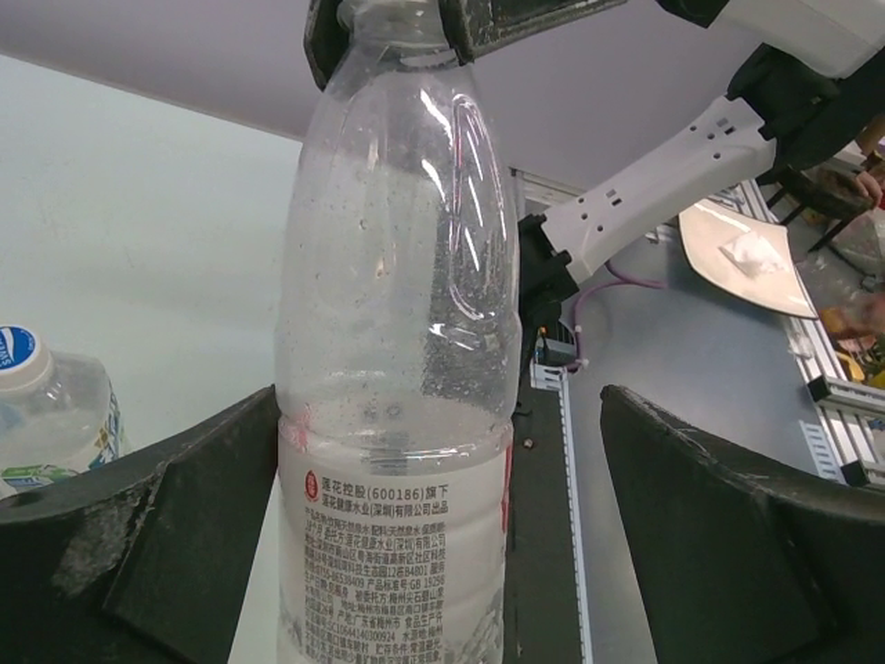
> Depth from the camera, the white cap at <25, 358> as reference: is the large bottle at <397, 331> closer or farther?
closer
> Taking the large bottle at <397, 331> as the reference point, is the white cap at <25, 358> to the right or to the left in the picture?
left
